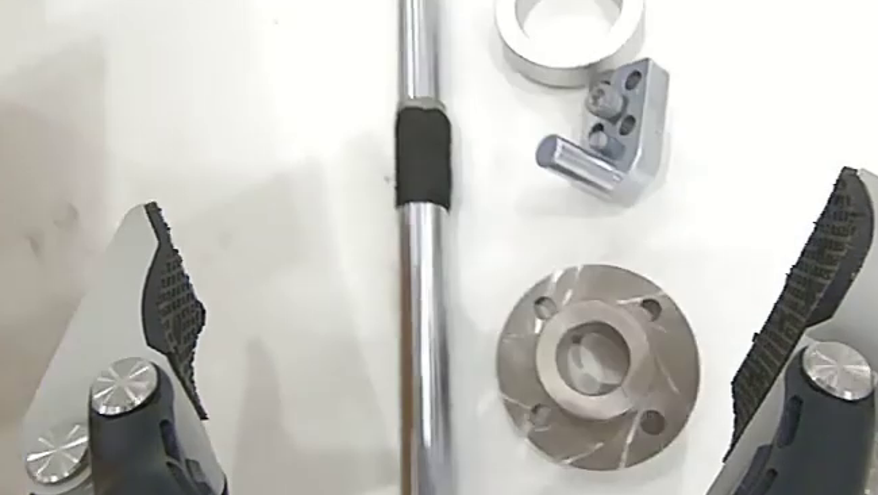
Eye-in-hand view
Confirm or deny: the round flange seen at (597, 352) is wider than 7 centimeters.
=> No.
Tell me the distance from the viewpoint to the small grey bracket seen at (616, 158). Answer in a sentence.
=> The distance from the camera to the small grey bracket seen at (616, 158) is 19.2 centimeters.
